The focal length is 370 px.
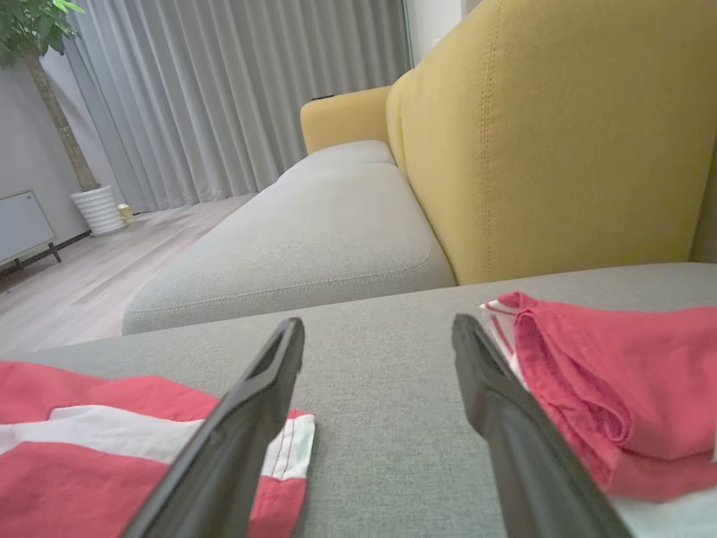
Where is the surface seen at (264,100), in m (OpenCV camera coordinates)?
(-0.856, -1.529, 3.507)

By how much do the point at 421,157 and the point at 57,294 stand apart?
2.015 meters

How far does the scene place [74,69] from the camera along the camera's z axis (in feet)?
11.086

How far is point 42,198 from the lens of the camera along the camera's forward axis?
2.876m

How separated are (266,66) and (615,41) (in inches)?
140.18

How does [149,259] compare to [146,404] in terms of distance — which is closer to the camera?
[146,404]

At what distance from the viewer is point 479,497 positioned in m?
0.162

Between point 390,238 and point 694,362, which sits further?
point 390,238

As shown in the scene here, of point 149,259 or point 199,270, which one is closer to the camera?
point 199,270

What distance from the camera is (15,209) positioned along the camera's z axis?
2.282 m

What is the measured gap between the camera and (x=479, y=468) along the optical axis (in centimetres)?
17.5

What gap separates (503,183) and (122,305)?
1639 mm

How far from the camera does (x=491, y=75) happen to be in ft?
1.387

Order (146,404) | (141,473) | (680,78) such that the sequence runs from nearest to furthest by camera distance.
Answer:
(141,473) → (146,404) → (680,78)

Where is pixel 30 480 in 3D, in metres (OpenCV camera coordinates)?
(-0.149, 0.096, 0.159)

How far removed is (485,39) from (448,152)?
15.9cm

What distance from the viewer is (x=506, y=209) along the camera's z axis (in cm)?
46.5

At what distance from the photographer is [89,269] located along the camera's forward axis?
2242 millimetres

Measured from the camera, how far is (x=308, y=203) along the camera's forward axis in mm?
904

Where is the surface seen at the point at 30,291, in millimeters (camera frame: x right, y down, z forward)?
(-1822, 122, 2059)

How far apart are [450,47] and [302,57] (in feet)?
10.732

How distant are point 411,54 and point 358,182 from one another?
8.532 feet

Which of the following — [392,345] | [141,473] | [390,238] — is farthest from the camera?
[390,238]
